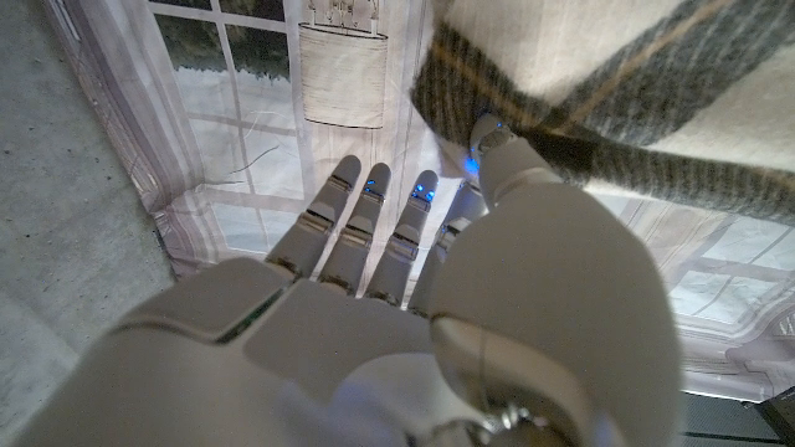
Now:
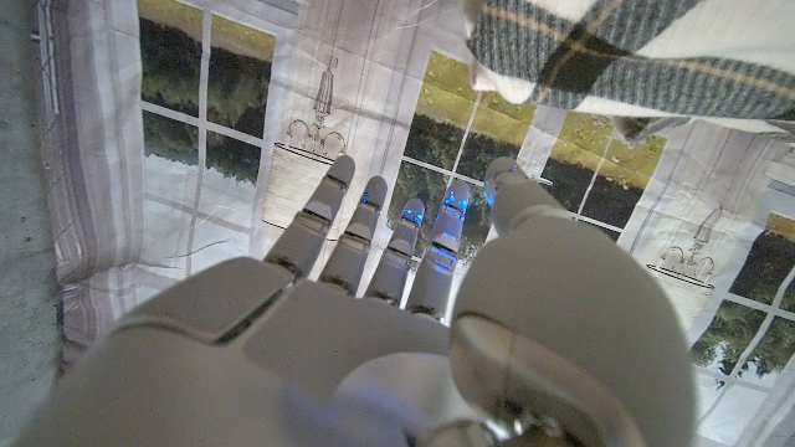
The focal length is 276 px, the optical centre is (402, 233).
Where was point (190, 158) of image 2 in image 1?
[218, 63]
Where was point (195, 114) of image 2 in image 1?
[208, 7]
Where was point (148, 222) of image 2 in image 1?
[201, 142]
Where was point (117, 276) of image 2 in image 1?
[192, 198]
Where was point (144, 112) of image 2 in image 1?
[157, 16]
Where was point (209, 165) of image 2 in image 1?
[238, 68]
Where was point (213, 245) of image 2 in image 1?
[265, 153]
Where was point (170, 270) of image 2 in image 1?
[235, 184]
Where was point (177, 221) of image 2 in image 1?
[226, 136]
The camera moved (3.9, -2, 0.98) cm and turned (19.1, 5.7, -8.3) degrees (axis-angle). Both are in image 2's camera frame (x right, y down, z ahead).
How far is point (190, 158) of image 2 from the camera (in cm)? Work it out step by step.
Same point in image 1: (218, 63)
Lens distortion: small, but non-square pixels can throw off triangulation
Depth by eye ≈ 39.7 cm
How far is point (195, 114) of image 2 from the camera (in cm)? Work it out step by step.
Same point in image 1: (208, 7)
Lens distortion: small, but non-square pixels can throw off triangulation
Depth by eye ≈ 37.6 cm
